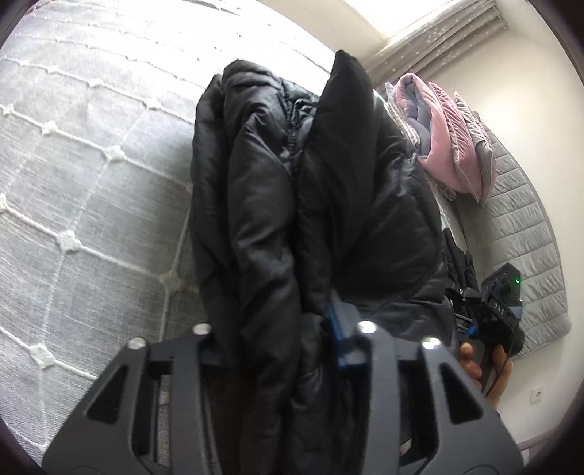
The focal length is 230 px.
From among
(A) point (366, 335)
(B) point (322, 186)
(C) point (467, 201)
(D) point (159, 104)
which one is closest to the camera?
(A) point (366, 335)

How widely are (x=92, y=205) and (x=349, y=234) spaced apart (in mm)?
146

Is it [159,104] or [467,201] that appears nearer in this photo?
[159,104]

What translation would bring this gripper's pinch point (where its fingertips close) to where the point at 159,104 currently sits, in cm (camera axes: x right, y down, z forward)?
(-10.9, -14.7, 1.9)

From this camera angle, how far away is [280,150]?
0.105 metres

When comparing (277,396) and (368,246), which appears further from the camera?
(368,246)

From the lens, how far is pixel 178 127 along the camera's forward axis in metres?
0.159

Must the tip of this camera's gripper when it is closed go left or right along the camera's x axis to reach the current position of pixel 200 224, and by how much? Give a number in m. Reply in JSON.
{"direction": "left", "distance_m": 0.038}

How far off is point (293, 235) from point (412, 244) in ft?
0.243

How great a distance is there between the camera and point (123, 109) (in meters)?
0.124

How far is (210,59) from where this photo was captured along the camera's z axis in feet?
0.726

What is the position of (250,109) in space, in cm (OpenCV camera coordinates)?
(-1.8, -6.3, 10.2)

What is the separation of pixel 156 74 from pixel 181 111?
0.061 m

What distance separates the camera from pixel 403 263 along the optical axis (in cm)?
11.5

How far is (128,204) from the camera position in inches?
4.58

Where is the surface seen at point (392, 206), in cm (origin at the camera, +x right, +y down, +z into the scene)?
(6.1, -1.5, 11.8)

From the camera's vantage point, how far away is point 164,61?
6.58 inches

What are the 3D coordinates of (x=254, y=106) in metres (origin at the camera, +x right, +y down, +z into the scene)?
(-0.015, -0.065, 0.102)

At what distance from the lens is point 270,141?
102mm

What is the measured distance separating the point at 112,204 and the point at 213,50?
0.919 feet

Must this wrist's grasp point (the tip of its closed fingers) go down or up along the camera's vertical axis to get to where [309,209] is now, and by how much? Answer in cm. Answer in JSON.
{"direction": "up", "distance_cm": 4.5}

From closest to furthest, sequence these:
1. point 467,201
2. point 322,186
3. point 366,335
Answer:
1. point 366,335
2. point 322,186
3. point 467,201

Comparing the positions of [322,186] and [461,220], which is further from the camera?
[461,220]

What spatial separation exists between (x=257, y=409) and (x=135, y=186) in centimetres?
14.5

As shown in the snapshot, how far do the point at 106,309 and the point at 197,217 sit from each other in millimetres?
76

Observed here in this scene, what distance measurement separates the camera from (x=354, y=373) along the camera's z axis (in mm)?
64

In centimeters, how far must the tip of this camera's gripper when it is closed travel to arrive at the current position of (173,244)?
7.6
